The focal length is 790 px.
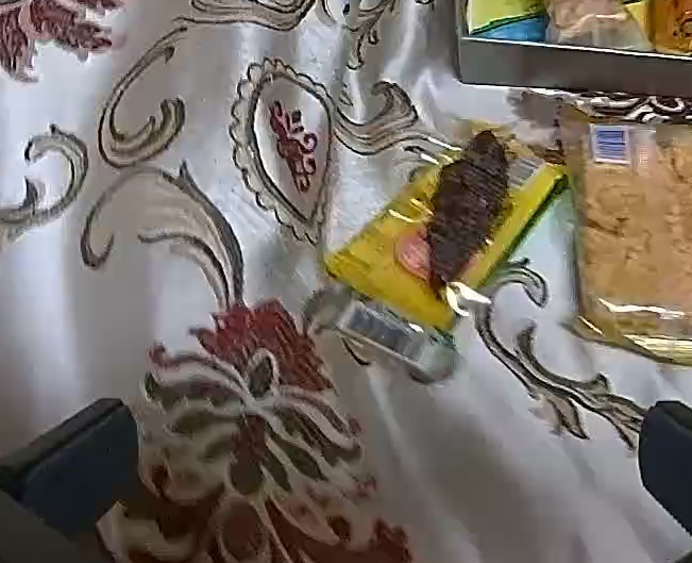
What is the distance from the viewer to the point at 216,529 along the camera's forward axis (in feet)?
0.692

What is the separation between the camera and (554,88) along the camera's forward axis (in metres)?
0.370

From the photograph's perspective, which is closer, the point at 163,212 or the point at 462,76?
the point at 163,212

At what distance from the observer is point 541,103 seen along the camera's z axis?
1.169ft

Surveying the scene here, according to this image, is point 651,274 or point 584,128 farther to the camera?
point 584,128

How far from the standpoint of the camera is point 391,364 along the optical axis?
0.902 feet

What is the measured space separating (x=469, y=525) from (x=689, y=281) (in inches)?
4.98

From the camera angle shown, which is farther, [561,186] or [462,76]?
[462,76]

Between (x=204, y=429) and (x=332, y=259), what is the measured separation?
9.5 cm

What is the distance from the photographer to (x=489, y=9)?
0.398m

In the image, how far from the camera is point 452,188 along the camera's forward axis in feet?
0.999

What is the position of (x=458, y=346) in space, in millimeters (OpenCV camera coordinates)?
(41, 24, 287)

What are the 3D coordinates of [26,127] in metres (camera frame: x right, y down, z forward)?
(-0.132, -0.061, 0.300)

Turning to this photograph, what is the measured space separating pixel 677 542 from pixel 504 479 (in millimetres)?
60

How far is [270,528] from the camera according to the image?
0.688 feet

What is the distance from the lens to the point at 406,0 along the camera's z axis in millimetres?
392

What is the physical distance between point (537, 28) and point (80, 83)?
9.06 inches

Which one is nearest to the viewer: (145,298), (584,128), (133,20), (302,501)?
(302,501)

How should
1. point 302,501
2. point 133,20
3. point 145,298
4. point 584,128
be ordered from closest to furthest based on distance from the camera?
point 302,501
point 145,298
point 584,128
point 133,20

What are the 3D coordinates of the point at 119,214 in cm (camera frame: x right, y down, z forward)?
(-8.1, -2.3, 27.3)

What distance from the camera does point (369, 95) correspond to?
0.371 meters

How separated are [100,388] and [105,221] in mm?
66

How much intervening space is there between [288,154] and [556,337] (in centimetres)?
12.3
